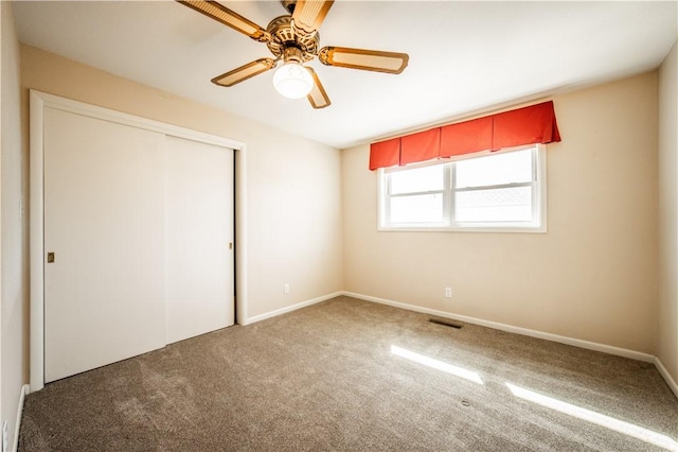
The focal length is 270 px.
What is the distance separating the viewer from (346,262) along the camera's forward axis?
4.68 metres

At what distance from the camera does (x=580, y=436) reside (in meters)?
1.55

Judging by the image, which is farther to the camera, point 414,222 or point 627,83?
point 414,222

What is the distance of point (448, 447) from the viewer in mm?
1479

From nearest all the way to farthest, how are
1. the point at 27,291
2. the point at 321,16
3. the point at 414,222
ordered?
the point at 321,16, the point at 27,291, the point at 414,222

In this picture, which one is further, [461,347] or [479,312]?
[479,312]

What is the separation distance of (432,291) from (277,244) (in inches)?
87.6

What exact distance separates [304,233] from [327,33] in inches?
106

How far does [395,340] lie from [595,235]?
2.20 meters

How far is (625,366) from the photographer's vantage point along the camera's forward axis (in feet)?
7.51

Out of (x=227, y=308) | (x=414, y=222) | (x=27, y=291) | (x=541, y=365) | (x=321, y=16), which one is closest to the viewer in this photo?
(x=321, y=16)

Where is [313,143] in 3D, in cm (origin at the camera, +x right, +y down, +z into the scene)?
(-41, -129, 422)

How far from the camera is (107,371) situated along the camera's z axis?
2232 millimetres

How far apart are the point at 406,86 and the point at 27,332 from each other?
3673 mm

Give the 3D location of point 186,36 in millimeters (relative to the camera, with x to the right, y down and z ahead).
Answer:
(-1074, -1336, 1895)

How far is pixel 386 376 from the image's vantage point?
2.19 metres

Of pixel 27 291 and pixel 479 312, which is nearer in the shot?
pixel 27 291

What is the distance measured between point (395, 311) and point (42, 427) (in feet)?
11.1

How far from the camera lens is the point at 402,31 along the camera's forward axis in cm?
185

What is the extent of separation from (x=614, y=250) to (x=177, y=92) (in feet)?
14.8

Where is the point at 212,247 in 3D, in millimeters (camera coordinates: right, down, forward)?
(-1470, 252, 3115)

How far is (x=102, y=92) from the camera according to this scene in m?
2.31

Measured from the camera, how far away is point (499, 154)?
10.4ft
